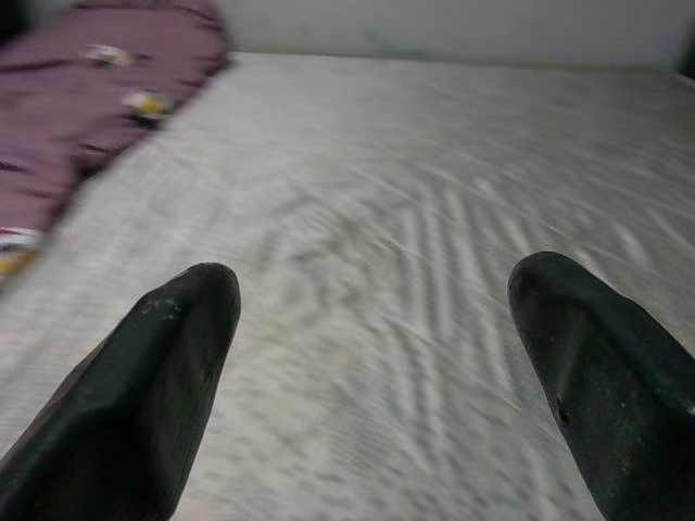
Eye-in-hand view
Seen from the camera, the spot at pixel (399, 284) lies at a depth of 19.4 inches.
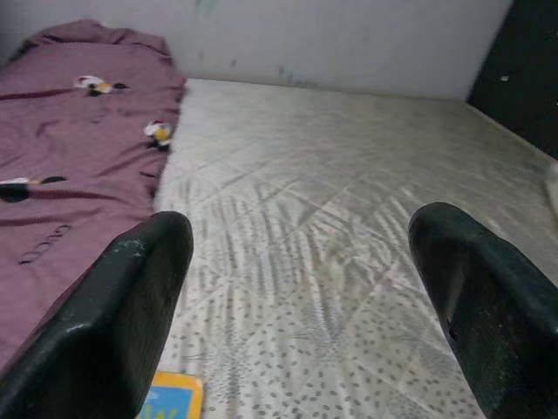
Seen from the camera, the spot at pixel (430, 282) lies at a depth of 3.6 inches.
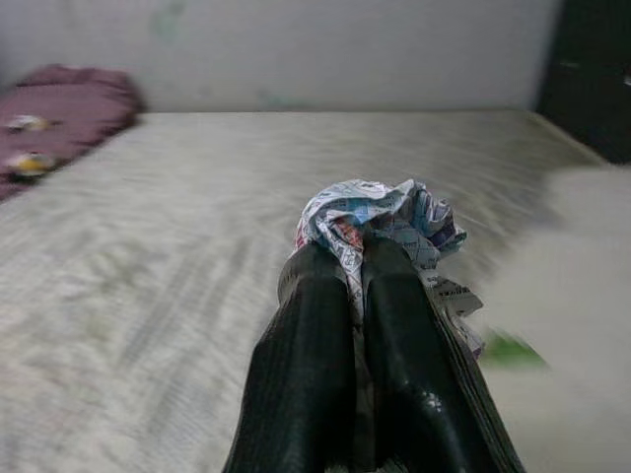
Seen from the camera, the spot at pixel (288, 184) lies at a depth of 32.7 inches.
